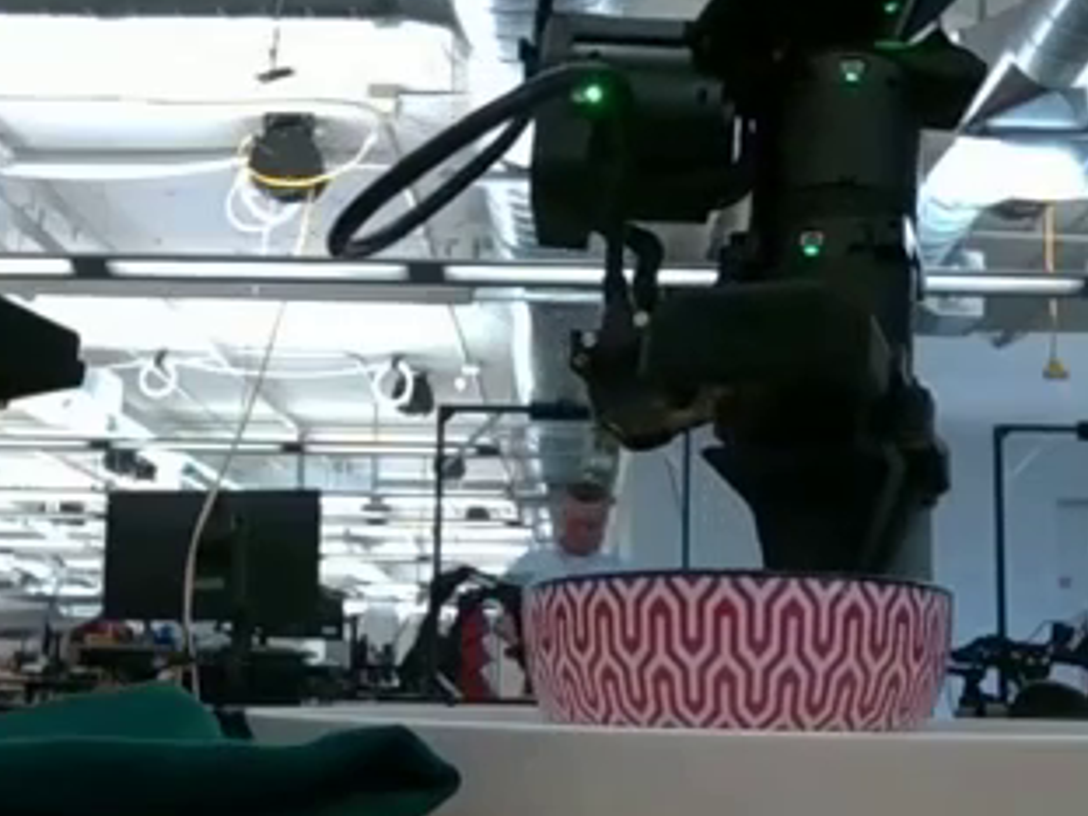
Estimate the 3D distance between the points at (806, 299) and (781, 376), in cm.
2.1
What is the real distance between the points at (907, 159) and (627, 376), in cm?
11.4
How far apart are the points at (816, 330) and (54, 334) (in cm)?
29.4
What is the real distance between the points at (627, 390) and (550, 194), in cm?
7.1
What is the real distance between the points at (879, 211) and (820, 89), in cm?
4.5
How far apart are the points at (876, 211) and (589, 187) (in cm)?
9.4
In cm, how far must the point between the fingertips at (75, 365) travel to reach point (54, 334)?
2.5
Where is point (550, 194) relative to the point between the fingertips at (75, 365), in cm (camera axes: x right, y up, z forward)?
19.0, 4.5, -6.7
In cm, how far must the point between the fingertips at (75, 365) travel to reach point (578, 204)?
21.4
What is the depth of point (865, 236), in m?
0.360
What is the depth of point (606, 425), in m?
0.404
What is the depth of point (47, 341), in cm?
42.9
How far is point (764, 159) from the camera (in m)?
0.380
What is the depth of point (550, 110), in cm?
37.1
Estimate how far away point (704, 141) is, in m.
0.370
